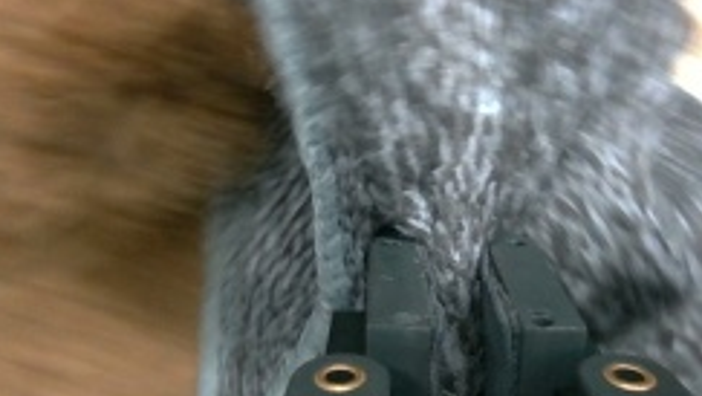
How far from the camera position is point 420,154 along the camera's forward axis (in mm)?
96

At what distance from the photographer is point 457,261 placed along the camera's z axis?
93mm

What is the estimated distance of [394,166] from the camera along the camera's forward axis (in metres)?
0.10

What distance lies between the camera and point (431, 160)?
0.10 m

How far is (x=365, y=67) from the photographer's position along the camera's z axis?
3.83 inches

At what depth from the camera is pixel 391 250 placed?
91 mm

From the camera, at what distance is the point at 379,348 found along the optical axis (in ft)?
0.24

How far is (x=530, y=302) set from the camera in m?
0.08
